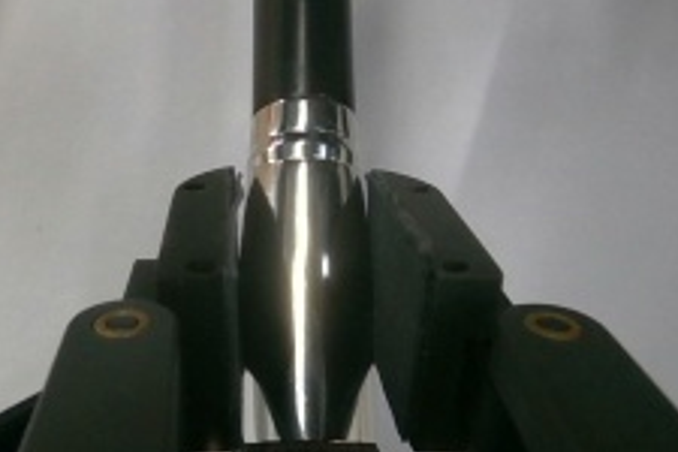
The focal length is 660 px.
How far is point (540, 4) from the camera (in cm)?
17.6
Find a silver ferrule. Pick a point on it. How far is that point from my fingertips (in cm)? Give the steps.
Where the fingertips would meet: at (294, 261), depth ≈ 10.8 cm
Silver ferrule: at (302, 266), depth ≈ 9.9 cm
Forward = object depth − fingertip depth = 9.9 − 10.8 = -0.9 cm
Right of the fingertips ≈ 0.1 cm
Down from the fingertips ≈ 0.1 cm
Straight-line distance = √(forward² + right² + down²) = √((-0.9)² + 0.1² + 0.1²) = 0.9 cm
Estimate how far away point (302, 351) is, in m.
0.096
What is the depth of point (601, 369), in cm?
7.1
